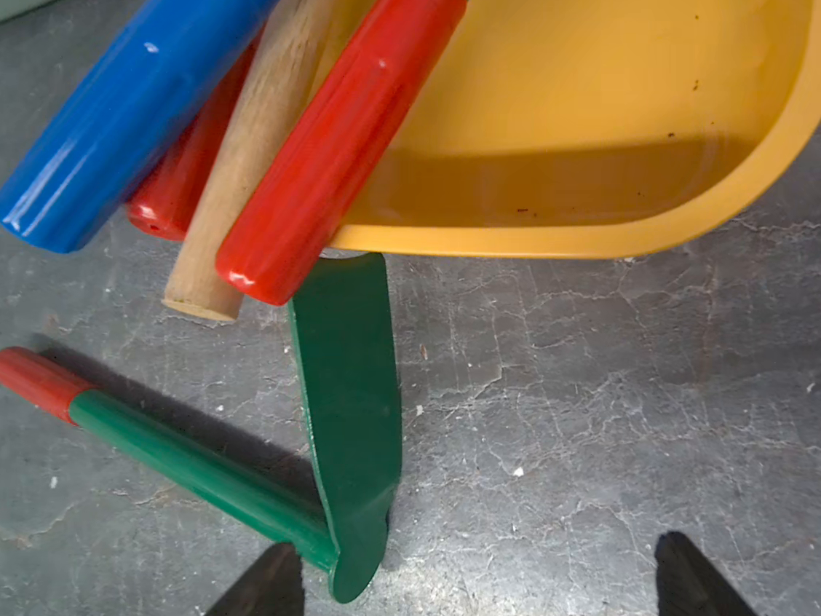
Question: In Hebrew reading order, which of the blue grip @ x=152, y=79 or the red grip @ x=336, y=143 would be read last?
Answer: The blue grip.

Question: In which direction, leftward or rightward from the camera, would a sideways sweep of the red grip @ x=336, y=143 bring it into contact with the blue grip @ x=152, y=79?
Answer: Leftward.

